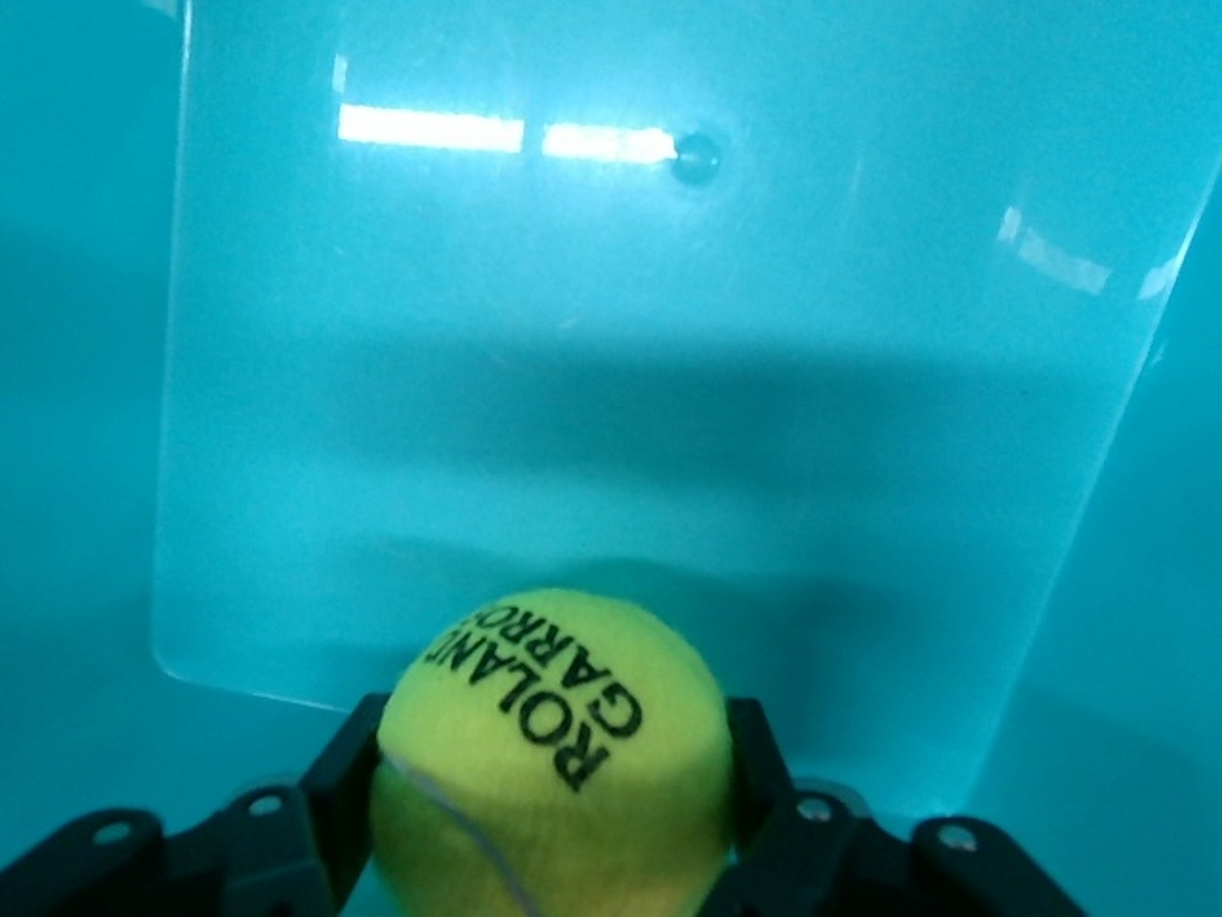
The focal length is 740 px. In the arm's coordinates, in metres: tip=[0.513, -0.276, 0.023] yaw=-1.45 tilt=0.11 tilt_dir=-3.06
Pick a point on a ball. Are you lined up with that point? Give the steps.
Ball: at (554, 778)
Spot straight below the gripper: (571, 682)
Offset right in the image ≈ 0.000 m
Offset up in the image ≈ 0.020 m (as if seen from straight overhead; perspective puts the point's pixel below the landing spot)
Image right, in the arm's axes = (cos(yaw), sin(yaw)) = (cos(-1.45), sin(-1.45)) = (0.121, -0.993)
Image up, in the arm's axes = (-sin(yaw), cos(yaw)) = (0.993, 0.121)
Move = offset right * image right + offset up * image up = 0.000 * (0.121, -0.993) + 0.020 * (0.993, 0.121) = (0.020, 0.002) m
Target = tip + move = (0.513, -0.276) + (0.020, 0.002) = (0.533, -0.274) m
Length of the move = sqrt(0.020^2 + 0.002^2) = 0.02010 m
Lined up (within 0.02 m)? 0.02010 >= 0.02, so no
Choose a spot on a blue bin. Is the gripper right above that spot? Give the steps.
Blue bin: at (791, 329)
Spot straight below the gripper: (571, 682)
Offset right in the image ≈ 0.050 m
Offset up in the image ≈ 0.087 m
Image right, in the arm's axes = (cos(yaw), sin(yaw)) = (cos(-1.45), sin(-1.45)) = (0.121, -0.993)
Image up, in the arm's axes = (-sin(yaw), cos(yaw)) = (0.993, 0.121)
Move = offset right * image right + offset up * image up = 0.050 * (0.121, -0.993) + 0.087 * (0.993, 0.121) = (0.092, -0.039) m
Target = tip + move = (0.513, -0.276) + (0.092, -0.039) = (0.605, -0.315) m
Length of the move = sqrt(0.092^2 + (-0.039)^2) = 0.100 m
Lined up (within 0.02 m)? 0.100 >= 0.02, so no
